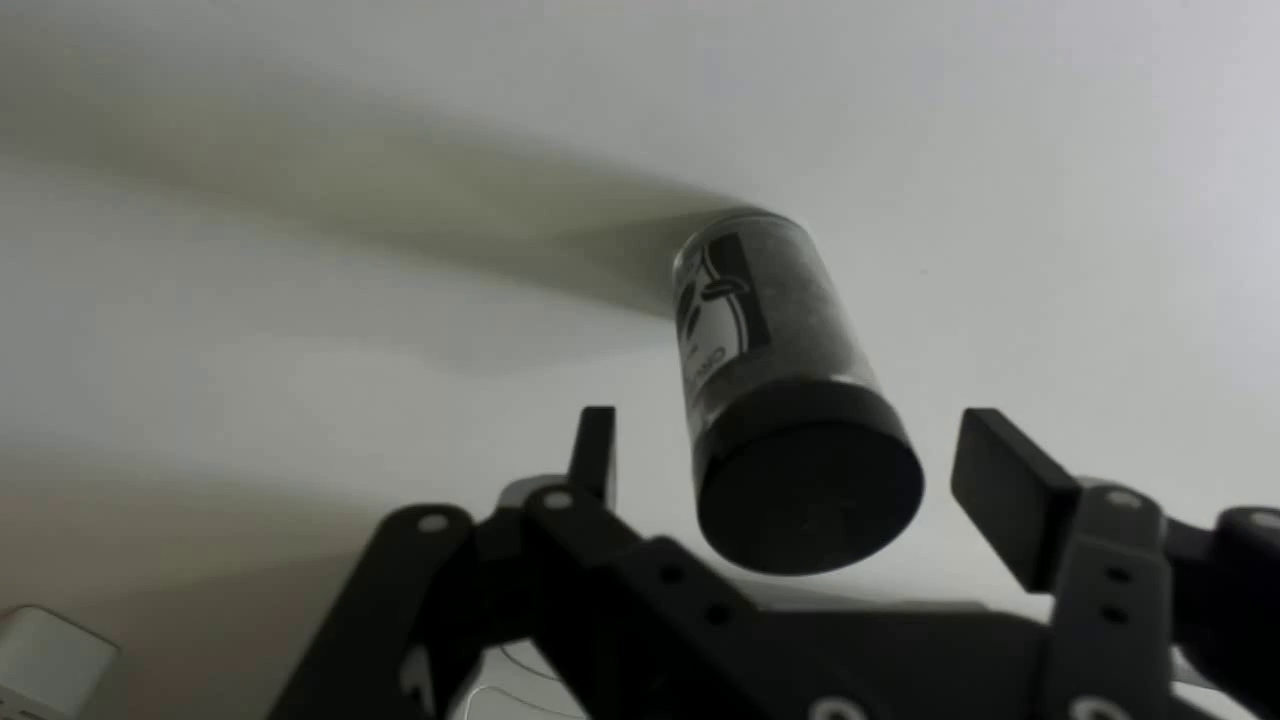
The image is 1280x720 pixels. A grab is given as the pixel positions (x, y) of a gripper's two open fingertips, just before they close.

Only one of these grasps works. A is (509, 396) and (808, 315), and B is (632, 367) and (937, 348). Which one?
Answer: B

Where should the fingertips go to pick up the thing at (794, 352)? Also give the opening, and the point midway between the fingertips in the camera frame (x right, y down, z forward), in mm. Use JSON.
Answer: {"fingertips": [[641, 441], [931, 366]], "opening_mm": 66, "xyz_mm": [31, 10, 164]}

